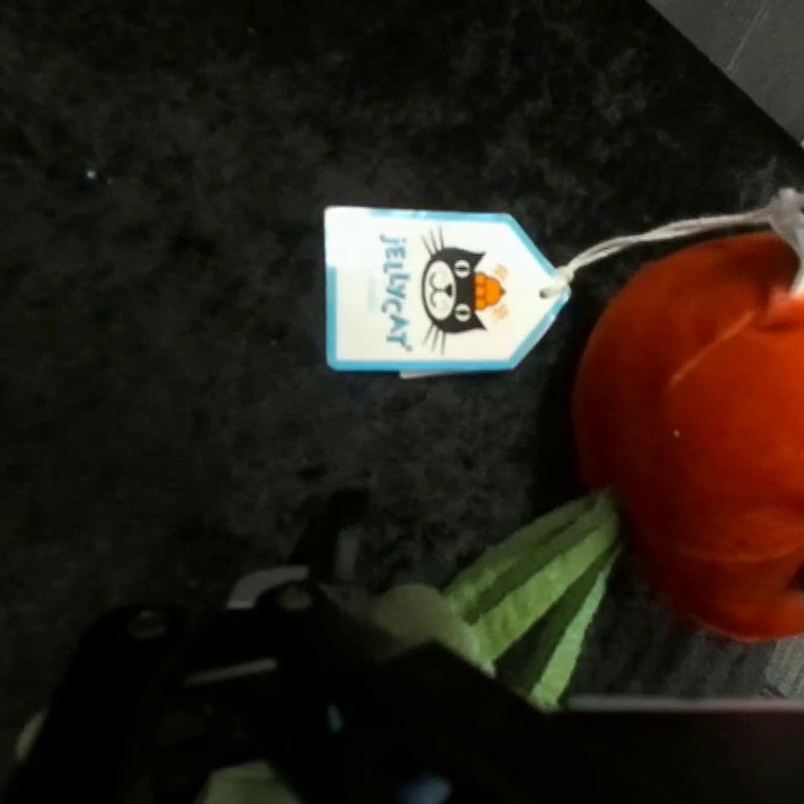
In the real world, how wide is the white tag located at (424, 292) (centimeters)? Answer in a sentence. Width-wise, the white tag located at (424, 292) comes in at 3.5 cm.
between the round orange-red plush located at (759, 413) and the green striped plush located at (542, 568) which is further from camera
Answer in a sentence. Between the green striped plush located at (542, 568) and the round orange-red plush located at (759, 413), the one that lies farther from the camera is the green striped plush.
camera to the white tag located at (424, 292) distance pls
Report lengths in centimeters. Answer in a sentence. From where the picture was taken, the white tag located at (424, 292) is about 17.6 cm away.
